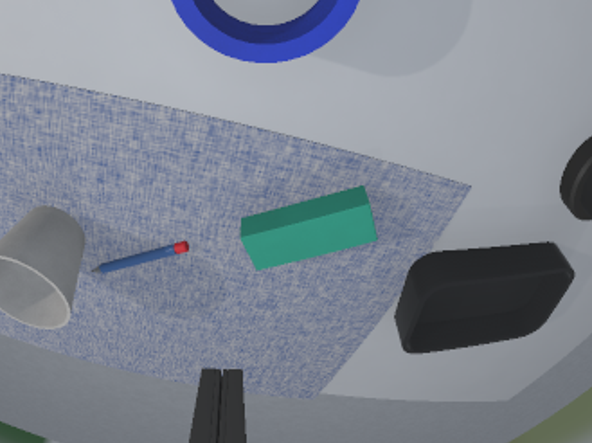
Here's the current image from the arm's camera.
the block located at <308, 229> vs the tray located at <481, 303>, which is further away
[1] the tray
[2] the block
[1] the tray

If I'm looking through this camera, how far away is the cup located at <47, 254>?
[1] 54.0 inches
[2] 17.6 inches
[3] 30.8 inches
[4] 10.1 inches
[4] 10.1 inches

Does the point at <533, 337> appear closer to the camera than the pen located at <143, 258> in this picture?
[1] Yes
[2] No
[2] No

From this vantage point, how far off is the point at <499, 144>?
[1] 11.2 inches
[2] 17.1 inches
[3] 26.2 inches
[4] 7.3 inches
[1] 11.2 inches

